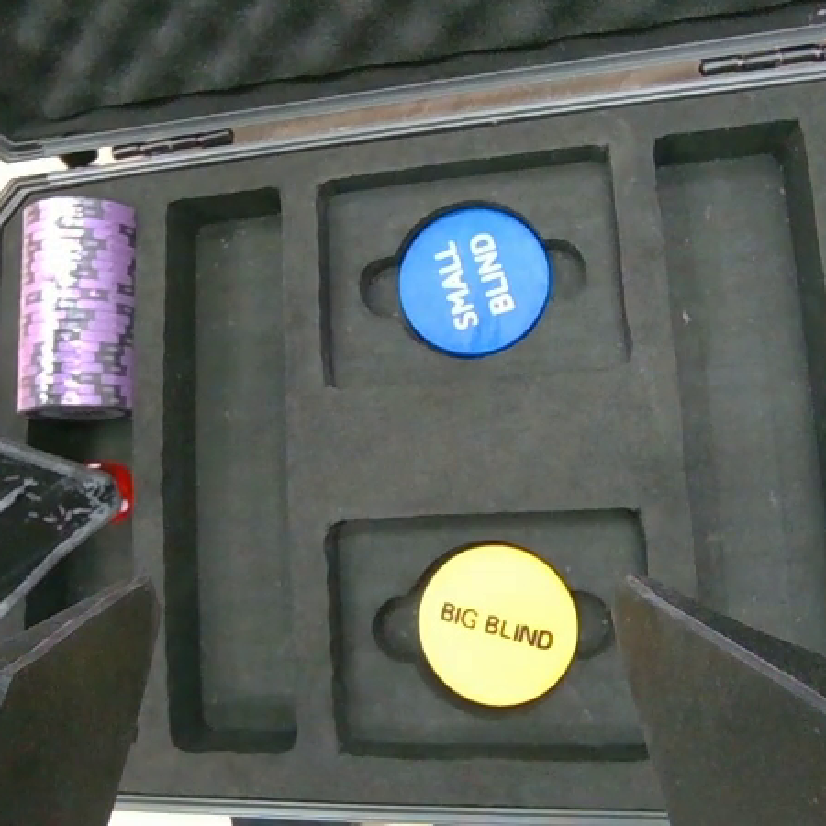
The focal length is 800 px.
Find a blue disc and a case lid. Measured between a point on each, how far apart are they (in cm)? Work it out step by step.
Blue disc: pixel (472, 267), depth ~ 25.7 cm
Case lid: pixel (94, 44), depth ~ 26.3 cm
Difference across the image ~ 14.6 cm
Depth difference = 26.3 - 25.7 = 0.6 cm
Distance = sqrt(difference across the image**2 + depth difference**2) = sqrt(14.6**2 + 0.6**2) = 14.6 cm
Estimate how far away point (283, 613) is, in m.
0.260
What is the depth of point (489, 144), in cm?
24.4
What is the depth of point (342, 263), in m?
0.259
